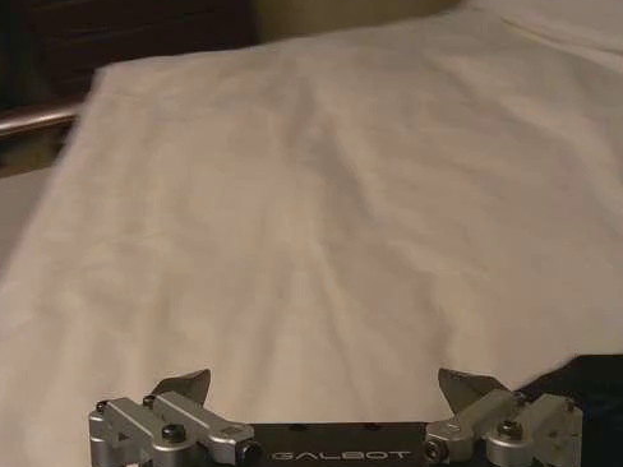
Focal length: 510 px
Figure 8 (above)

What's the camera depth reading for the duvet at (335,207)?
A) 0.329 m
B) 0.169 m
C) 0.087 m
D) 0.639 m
D
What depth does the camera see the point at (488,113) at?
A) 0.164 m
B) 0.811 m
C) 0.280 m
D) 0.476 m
B
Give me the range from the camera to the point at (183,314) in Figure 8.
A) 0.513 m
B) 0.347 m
A
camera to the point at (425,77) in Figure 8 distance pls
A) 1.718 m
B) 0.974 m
B
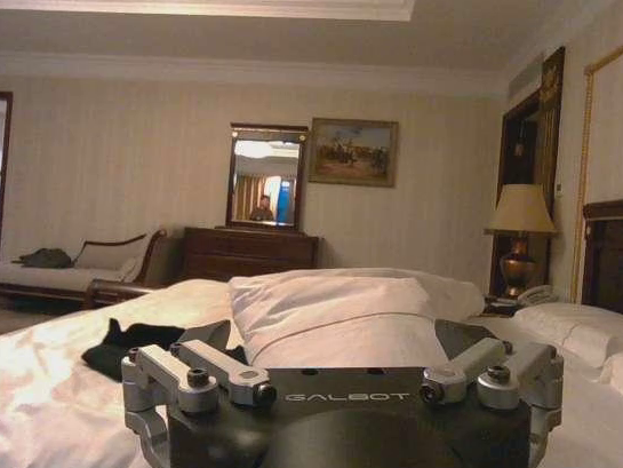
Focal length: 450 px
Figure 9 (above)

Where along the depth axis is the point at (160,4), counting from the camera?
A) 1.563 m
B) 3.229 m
B
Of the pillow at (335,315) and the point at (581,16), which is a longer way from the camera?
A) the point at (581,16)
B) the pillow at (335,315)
A
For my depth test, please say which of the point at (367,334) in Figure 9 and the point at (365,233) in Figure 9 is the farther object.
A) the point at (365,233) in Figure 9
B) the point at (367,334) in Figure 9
A
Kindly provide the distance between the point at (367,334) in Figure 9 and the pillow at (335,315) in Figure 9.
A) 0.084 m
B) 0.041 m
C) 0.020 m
A
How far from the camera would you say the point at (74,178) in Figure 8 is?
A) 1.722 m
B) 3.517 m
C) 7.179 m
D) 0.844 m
D
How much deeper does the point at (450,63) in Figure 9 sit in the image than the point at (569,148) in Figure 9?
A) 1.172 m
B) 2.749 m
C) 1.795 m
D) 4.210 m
A
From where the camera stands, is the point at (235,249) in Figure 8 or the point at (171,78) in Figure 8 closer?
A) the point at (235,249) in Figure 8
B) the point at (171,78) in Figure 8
A
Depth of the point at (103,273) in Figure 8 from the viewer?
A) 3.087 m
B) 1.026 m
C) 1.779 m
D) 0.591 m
D
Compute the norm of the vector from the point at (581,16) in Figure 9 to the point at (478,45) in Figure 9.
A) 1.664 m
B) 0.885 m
B
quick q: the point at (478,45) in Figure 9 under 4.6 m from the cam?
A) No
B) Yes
B
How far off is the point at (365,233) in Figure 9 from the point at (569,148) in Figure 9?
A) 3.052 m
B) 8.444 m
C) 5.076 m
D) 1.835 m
D
